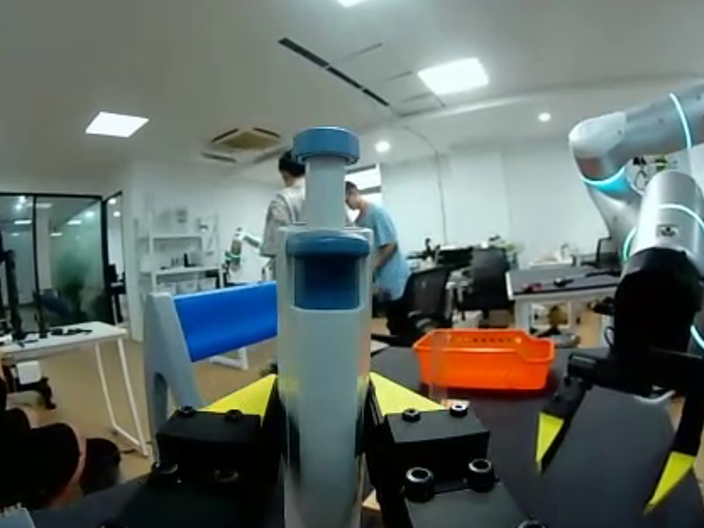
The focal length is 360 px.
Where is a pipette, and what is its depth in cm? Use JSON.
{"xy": [324, 381], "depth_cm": 7.1}
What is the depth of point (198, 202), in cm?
530.0
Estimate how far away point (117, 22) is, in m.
1.764
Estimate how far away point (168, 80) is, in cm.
269.0
